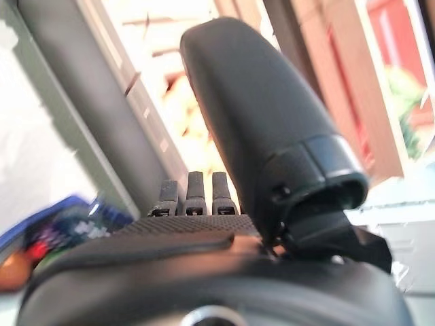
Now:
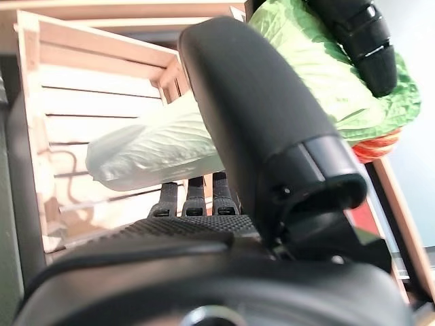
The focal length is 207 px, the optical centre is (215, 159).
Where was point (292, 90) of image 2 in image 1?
on the gripper
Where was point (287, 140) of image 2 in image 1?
on the gripper
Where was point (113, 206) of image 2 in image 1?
[168, 55]
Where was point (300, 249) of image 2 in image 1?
on the gripper
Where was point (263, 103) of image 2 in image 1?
on the gripper
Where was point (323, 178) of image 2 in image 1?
on the gripper
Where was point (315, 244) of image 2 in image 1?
on the gripper
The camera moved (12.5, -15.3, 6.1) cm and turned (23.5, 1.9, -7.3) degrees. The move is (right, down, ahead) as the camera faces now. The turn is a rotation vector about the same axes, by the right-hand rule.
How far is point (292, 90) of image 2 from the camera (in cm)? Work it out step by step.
In image 1: it moves with the camera, so can't triangulate
Estimated depth ≈ 6.1 cm
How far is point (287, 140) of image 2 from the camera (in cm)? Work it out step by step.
In image 1: it moves with the camera, so can't triangulate
Estimated depth ≈ 5.5 cm
